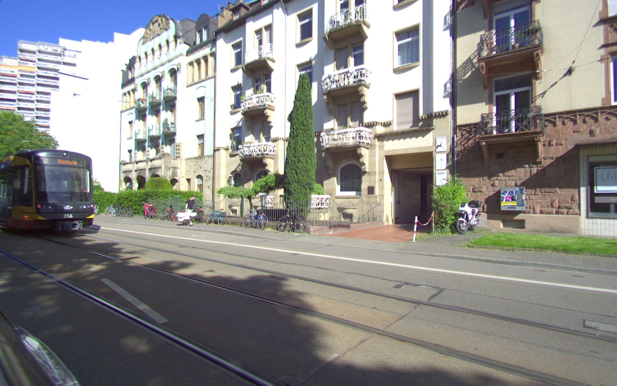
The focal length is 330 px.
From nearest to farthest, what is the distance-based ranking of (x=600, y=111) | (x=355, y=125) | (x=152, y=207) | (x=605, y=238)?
(x=605, y=238) → (x=600, y=111) → (x=355, y=125) → (x=152, y=207)

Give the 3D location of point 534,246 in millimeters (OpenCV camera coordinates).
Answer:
(6603, 1524, 9695)

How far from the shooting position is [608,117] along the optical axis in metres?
13.1

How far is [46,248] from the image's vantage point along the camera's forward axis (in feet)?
32.4

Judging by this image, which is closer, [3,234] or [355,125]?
[3,234]

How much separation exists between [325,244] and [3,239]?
1215 cm

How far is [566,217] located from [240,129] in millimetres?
22182

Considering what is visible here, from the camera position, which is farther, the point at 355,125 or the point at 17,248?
the point at 355,125

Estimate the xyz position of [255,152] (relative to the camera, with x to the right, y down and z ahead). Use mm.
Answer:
(-4102, -3050, 25578)

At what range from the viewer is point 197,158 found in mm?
30622

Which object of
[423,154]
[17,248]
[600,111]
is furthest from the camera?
[423,154]

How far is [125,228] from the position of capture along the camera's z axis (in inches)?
715

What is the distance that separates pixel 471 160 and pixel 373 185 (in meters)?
5.21

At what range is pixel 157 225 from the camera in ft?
61.8

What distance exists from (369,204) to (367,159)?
8.38 ft

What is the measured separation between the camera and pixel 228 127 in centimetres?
2814

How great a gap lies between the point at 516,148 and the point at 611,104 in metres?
3.47

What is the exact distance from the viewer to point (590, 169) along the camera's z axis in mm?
13323

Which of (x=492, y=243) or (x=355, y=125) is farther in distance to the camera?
(x=355, y=125)

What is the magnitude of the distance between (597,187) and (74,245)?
63.3 ft

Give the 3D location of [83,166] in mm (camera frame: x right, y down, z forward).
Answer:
(-8860, -1025, 12951)

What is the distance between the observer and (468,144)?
53.1ft

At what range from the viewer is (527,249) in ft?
31.7
